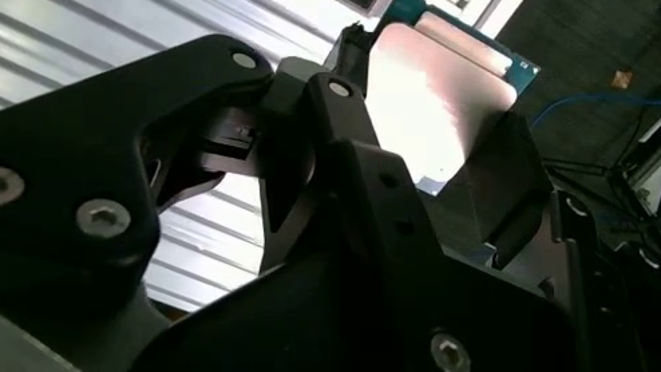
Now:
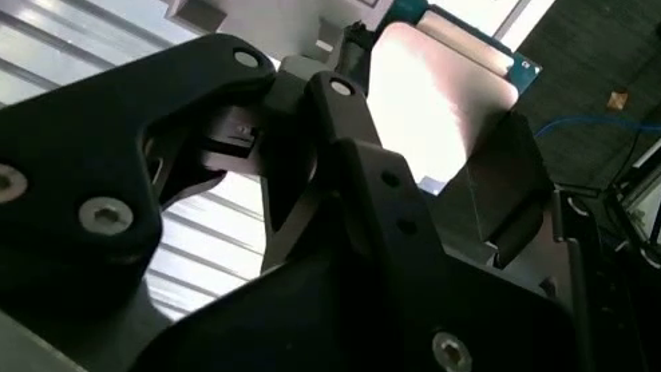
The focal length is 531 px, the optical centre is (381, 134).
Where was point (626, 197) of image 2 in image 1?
[632, 176]
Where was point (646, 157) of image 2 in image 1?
[653, 130]
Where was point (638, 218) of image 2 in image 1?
[644, 197]
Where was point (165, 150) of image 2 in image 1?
on the gripper
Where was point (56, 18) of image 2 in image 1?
out of view
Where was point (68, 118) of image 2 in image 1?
on the gripper
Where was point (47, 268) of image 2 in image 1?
on the gripper
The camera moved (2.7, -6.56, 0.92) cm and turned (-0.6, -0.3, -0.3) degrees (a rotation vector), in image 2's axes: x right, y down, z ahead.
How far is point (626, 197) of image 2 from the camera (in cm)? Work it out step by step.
In image 1: (632, 176)
Lens distortion: small
With the camera's turn undone = (632, 176) rotated by (0.6, 0.3, 0.3) degrees = (635, 172)
Shift in y = 172 − 197 = -25 px
Pixels from centre = 172 − 134 = 38 px
Depth = (focal length × move down − pixels from centre × move ahead) / shift = (531 × (-6.56) − 38 × 0.92) / (-25) = (-3483.36 − 34.96) / (-25) = -3518.32 / (-25) = 140.7 cm
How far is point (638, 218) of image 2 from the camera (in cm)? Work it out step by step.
In image 1: (644, 197)
Lens distortion: small
With the camera's turn undone = (644, 197) rotated by (0.6, 0.3, 0.3) degrees = (647, 193)
Shift in y = 193 − 218 = -25 px
Pixels from centre = 193 − 134 = 59 px
Depth = (focal length × move down − pixels from centre × move ahead) / shift = (531 × (-6.56) − 59 × 0.92) / (-25) = (-3483.36 − 54.28) / (-25) = -3537.64 / (-25) = 141.5 cm
